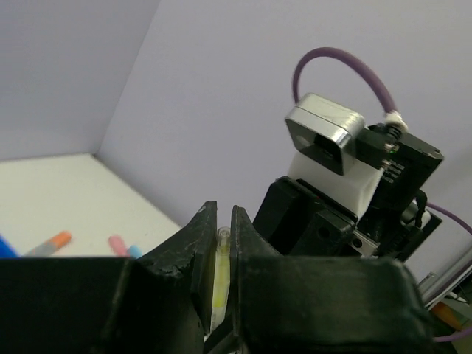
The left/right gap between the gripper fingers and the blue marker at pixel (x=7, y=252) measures 0.331 metres to the left.
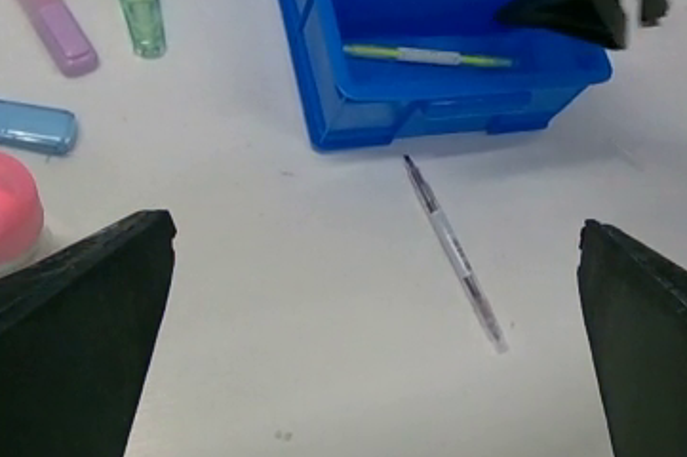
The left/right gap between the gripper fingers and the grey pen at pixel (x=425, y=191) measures 0.020 metres to the right.
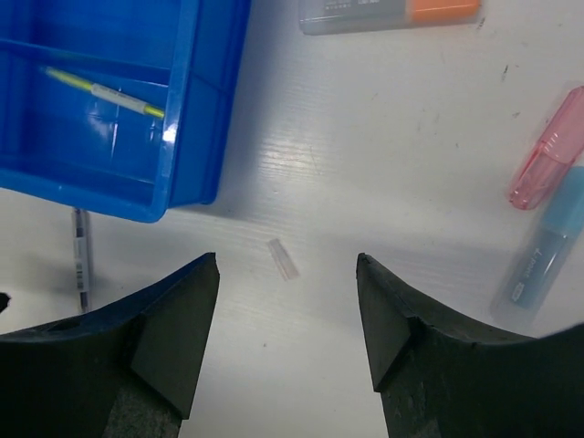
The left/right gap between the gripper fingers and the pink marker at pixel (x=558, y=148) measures 0.173 metres to the right.
